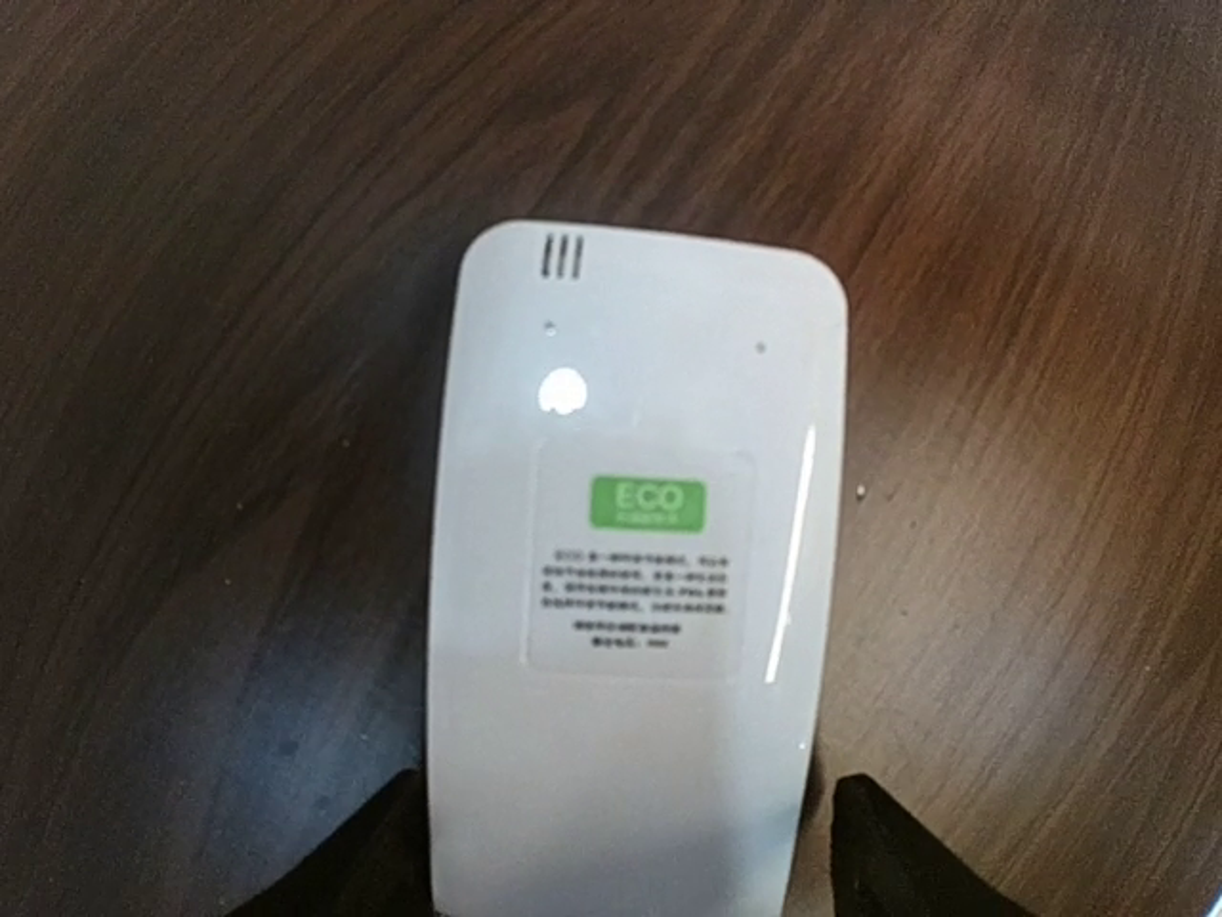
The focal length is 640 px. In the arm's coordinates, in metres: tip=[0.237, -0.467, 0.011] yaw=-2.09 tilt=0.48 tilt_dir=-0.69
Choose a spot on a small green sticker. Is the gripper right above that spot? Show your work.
Small green sticker: pixel (646, 505)
Going straight down, the gripper lands at: (634, 811)
Gap right in the image ≈ 0.000 m
Gap up in the image ≈ 0.048 m
Image right, in the arm's axes = (cos(yaw), sin(yaw)) = (cos(-2.09), sin(-2.09)) = (-0.496, -0.868)
Image up, in the arm's axes = (-sin(yaw), cos(yaw)) = (0.868, -0.496)
Move = gap right × image right + gap up × image up = 0.000 × (-0.496, -0.868) + 0.048 × (0.868, -0.496) = (0.042, -0.024) m
New position = tip + move = (0.237, -0.467) + (0.042, -0.024) = (0.279, -0.491) m
Distance to move = √(0.042² + (-0.024)²) = 0.048 m
Lined up (within 0.02 m)? 0.048 ≥ 0.02, so no
